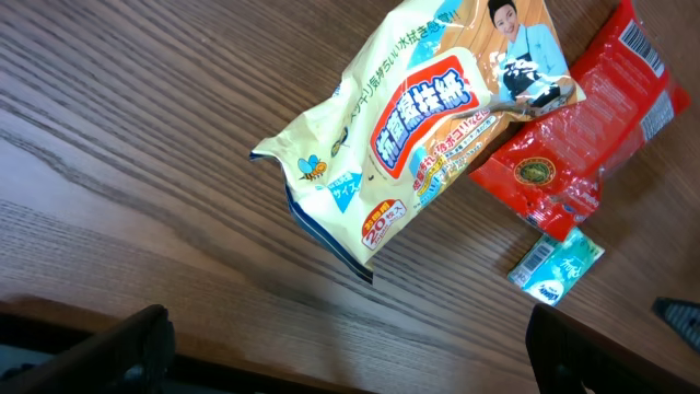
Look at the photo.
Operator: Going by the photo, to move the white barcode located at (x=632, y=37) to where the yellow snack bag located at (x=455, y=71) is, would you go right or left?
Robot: left
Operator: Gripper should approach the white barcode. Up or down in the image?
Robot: up
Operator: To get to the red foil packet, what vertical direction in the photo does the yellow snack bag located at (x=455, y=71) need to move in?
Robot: down
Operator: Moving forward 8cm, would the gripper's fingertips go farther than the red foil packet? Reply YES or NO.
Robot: NO
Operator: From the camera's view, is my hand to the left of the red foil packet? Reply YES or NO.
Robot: YES
